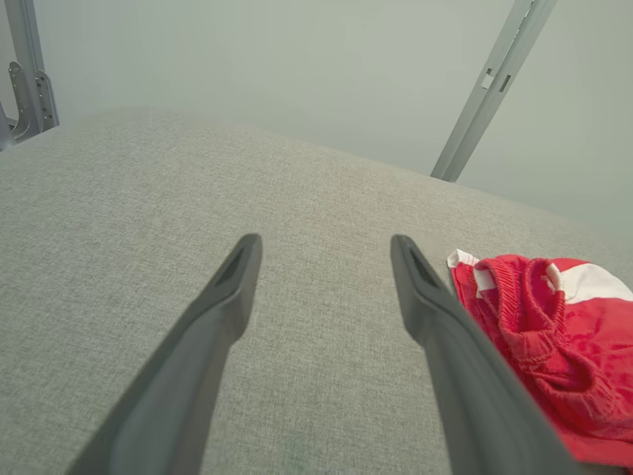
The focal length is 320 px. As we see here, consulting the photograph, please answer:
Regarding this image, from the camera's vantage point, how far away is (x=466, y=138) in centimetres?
69.3

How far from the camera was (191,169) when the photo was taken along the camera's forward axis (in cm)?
29.6

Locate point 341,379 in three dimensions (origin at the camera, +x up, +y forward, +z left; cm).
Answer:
(-7.9, 18.1, -1.5)

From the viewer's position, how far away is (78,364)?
0.15 metres

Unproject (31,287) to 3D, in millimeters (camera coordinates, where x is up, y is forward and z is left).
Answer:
(-28, 176, 160)

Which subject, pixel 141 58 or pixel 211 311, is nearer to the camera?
pixel 211 311

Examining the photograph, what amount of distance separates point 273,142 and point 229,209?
15.6 cm

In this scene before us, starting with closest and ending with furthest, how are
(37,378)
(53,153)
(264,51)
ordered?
(37,378) < (53,153) < (264,51)

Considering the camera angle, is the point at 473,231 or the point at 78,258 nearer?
the point at 78,258

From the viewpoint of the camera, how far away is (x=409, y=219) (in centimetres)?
31.9

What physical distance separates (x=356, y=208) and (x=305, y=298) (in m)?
0.13

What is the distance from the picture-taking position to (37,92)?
695mm

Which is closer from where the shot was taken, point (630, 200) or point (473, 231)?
point (473, 231)

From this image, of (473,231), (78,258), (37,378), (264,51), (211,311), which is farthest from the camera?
(264,51)

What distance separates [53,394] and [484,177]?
0.82 metres

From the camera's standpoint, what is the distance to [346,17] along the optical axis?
57.7 centimetres

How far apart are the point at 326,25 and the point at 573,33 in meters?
0.45

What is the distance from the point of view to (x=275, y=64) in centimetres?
64.0

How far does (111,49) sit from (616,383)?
35.31 inches

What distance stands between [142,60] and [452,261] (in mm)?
731

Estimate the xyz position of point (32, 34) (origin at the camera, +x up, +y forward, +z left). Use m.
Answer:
(0.428, 0.630, 0.599)

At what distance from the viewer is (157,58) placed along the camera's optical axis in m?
0.65

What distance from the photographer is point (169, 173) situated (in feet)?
0.93
